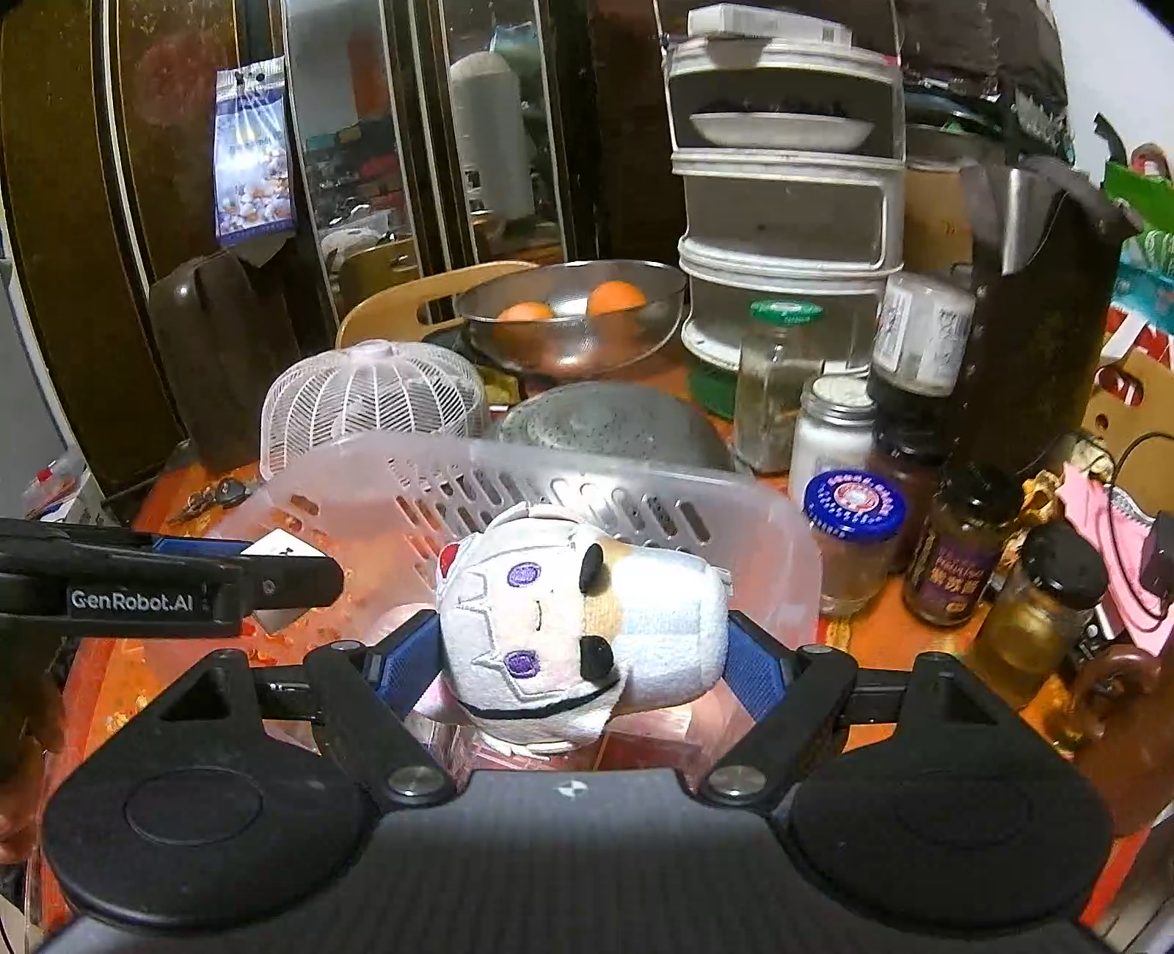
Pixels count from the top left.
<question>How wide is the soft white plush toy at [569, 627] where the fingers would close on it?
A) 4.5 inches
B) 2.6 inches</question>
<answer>B</answer>
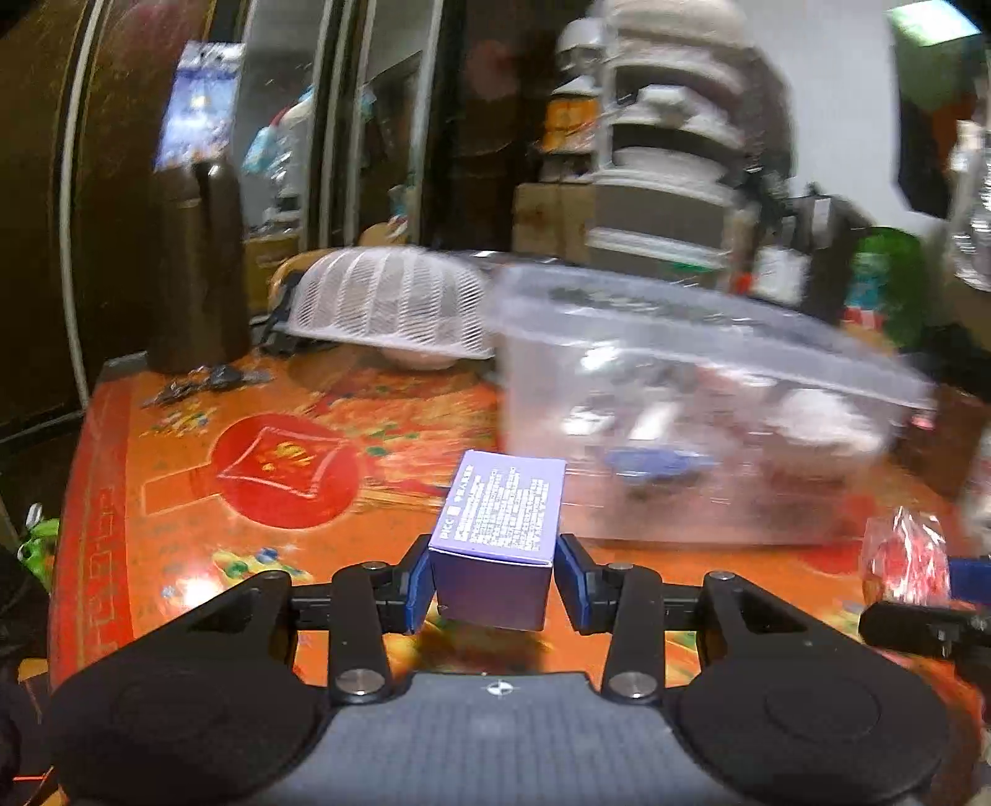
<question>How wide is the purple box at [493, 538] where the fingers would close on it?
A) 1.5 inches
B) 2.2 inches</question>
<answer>A</answer>
